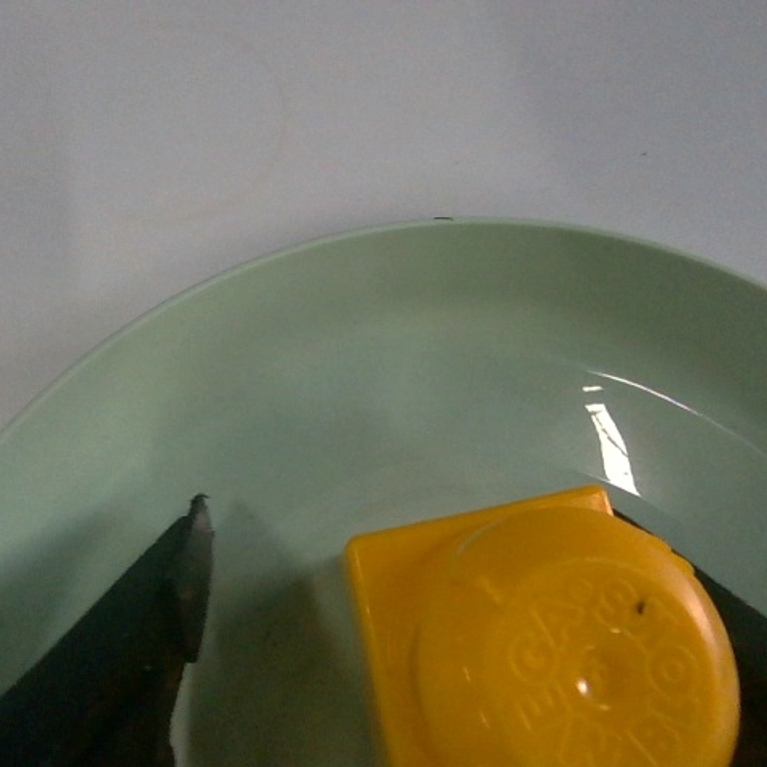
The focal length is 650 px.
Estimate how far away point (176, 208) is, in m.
0.131
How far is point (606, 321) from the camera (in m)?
0.113
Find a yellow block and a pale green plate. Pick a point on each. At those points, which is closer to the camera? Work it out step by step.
Yellow block: pixel (539, 631), depth ≈ 6.3 cm
Pale green plate: pixel (358, 382), depth ≈ 11.3 cm
Depths: 6.3 < 11.3
Closer to the camera: yellow block
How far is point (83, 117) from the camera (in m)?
0.138
